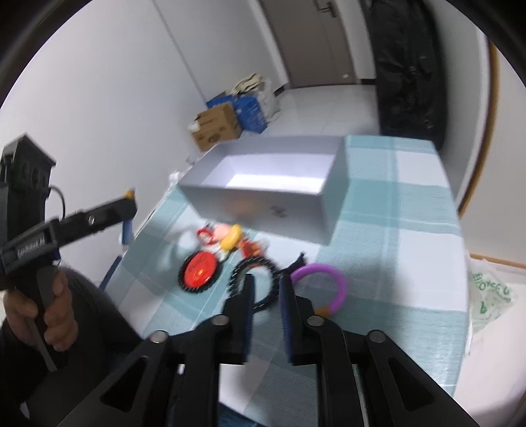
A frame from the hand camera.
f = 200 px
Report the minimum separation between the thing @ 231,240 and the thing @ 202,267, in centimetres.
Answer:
Around 1.2 cm
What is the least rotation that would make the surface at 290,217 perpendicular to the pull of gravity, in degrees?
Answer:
Around 90°
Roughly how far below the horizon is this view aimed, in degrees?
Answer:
Around 42°
